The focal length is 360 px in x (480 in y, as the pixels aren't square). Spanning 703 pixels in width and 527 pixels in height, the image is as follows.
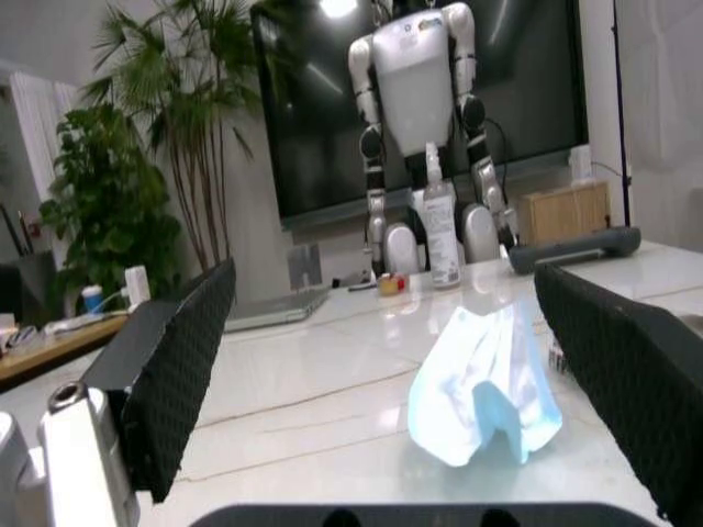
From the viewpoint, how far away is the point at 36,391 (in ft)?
2.256

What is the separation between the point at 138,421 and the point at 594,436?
0.295m

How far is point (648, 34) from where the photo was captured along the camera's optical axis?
144.0 centimetres

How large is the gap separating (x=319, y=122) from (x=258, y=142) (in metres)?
0.538

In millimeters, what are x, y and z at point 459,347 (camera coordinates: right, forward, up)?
(98, 309, -53)

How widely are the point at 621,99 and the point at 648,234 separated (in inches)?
19.96

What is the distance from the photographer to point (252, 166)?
270.0 centimetres

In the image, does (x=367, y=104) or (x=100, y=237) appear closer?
(x=367, y=104)

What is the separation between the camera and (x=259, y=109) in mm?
2599

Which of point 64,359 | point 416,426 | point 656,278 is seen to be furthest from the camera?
point 64,359

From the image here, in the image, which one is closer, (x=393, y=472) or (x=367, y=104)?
(x=393, y=472)

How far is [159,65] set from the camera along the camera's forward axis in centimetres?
203.5

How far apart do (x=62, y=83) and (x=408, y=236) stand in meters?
3.129

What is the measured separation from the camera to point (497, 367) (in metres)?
0.284

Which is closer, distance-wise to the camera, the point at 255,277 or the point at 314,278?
the point at 314,278

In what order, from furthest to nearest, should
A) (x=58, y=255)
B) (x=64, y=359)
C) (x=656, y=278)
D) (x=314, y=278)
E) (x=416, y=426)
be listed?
(x=58, y=255)
(x=314, y=278)
(x=64, y=359)
(x=656, y=278)
(x=416, y=426)

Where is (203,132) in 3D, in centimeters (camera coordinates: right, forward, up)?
(-100.8, 249.9, 70.6)

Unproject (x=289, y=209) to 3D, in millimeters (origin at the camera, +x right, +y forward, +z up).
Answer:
(-406, 2520, 301)

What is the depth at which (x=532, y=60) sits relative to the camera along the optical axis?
200.2 cm

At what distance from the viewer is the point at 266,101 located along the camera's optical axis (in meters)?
2.468

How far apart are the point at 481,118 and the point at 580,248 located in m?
0.442

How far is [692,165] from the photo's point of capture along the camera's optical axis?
129.6cm

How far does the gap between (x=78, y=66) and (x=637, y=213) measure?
3.907 m
